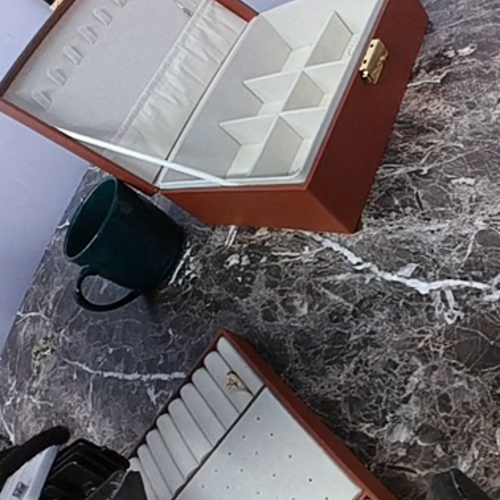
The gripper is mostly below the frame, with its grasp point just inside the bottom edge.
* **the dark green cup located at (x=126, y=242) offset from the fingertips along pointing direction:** 28.6 centimetres
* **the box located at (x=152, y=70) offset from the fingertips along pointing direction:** 37.2 centimetres
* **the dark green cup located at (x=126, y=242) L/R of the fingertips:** left
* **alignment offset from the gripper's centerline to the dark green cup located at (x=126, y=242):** left: 13.9 centimetres, down: 5.6 centimetres
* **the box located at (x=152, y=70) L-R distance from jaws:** left: 12.8 centimetres
